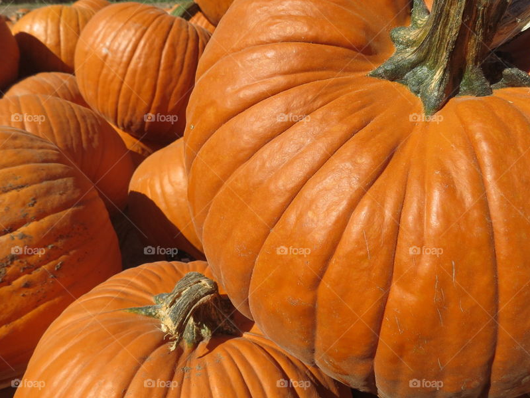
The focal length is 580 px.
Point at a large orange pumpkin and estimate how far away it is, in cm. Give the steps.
Pixel: (140, 68)
Endpoints: (119, 4), (164, 141)
Span in pixels = sqrt((164 - 119)^2 + (141 - 4)^2) = 144 px
Actual span ≈ 27.8 cm
Distance = focal length * actual span / span in pixels = 580 * 27.8 / 144 = 112.0 cm
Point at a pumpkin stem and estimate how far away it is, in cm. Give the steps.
Pixel: (191, 310)
Endpoints: (126, 309), (231, 313)
Span in pixels = sqrt((231 - 126)^2 + (313 - 309)^2) = 105 px
Actual span ≈ 11.1 cm
Distance = focal length * actual span / span in pixels = 580 * 11.1 / 105 = 61.3 cm
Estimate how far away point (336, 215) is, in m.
0.505
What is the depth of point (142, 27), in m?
1.124
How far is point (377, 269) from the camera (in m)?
0.495
